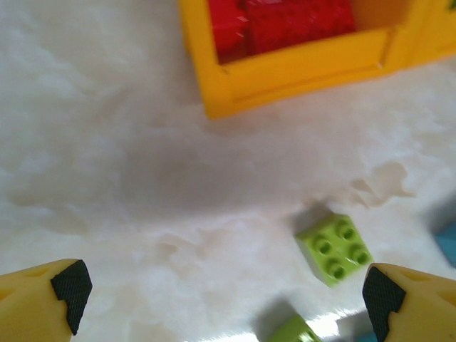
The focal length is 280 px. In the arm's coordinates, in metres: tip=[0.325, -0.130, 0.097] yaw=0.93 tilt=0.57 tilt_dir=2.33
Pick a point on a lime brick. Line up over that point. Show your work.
Lime brick: pixel (334, 248)
Going straight down, the gripper lands at: (210, 242)
Offset right in the picture ≈ 0.071 m
Offset up in the picture ≈ -0.001 m
Picture right, in the arm's axes = (cos(yaw), sin(yaw)) = (cos(0.93), sin(0.93)) = (0.598, 0.802)
Picture up, in the arm's axes = (-sin(yaw), cos(yaw)) = (-0.802, 0.598)
Move = offset right × picture right + offset up × picture up = 0.071 × (0.598, 0.802) + (-0.001) × (-0.802, 0.598) = (0.043, 0.056) m
Target = tip + move = (0.325, -0.130) + (0.043, 0.056) = (0.368, -0.074) m
Length of the move = √(0.043² + 0.056²) = 0.071 m
Lined up to begin with (within 0.02 m)? 0.071 ≥ 0.02, so no
